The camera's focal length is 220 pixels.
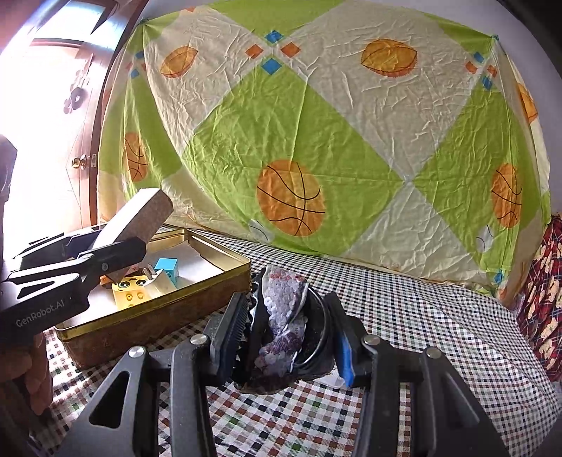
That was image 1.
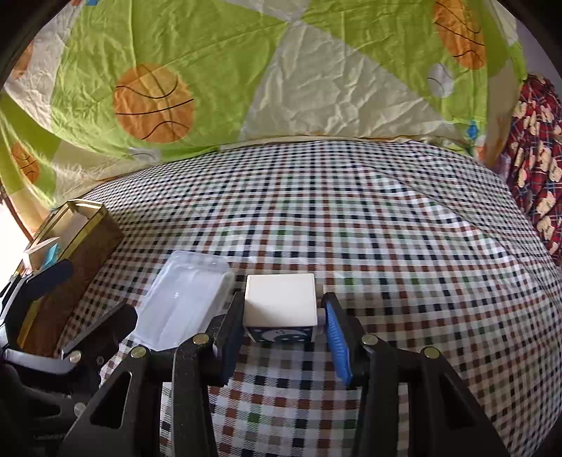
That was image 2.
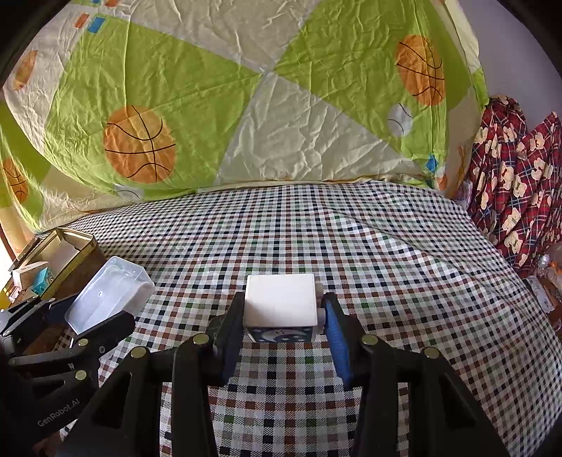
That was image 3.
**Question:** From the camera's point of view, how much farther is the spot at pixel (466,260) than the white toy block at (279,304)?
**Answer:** 100 mm.

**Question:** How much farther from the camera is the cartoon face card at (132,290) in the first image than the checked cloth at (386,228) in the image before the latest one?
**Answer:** 28 mm.

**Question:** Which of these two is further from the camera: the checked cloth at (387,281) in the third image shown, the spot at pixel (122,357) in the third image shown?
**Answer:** The checked cloth at (387,281) in the third image shown.

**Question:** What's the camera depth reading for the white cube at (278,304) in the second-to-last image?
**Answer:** 106 mm.

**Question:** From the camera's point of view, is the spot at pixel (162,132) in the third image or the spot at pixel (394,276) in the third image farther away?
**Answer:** The spot at pixel (162,132) in the third image.

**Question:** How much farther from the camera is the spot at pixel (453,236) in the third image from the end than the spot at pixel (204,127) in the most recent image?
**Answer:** 74 mm.

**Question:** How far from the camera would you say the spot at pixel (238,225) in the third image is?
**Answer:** 296 mm.

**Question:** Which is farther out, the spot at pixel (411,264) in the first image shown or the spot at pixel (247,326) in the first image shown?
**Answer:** The spot at pixel (411,264) in the first image shown.

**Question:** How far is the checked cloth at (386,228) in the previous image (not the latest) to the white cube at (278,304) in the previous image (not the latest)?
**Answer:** 132 mm.

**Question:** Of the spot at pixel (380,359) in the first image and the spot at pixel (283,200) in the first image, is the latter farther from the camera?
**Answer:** Yes.

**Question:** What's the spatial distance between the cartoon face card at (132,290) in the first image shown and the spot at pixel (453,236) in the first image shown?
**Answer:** 592 mm.

